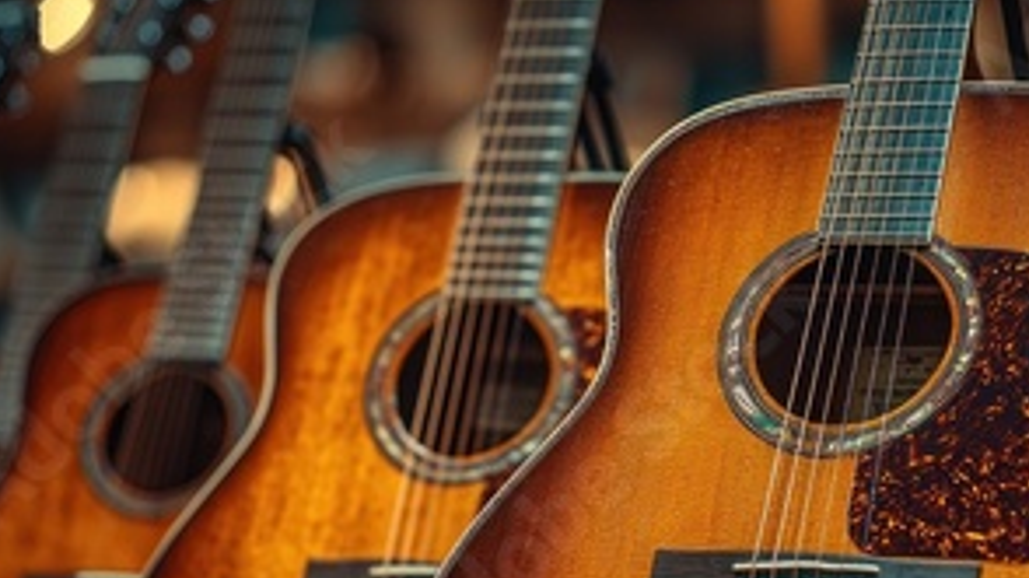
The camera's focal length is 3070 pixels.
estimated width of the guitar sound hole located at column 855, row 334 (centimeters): 10.5
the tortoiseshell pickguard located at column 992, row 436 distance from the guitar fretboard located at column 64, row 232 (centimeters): 121.1
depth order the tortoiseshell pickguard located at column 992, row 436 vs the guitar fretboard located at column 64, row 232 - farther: guitar fretboard
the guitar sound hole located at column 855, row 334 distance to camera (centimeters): 156.2
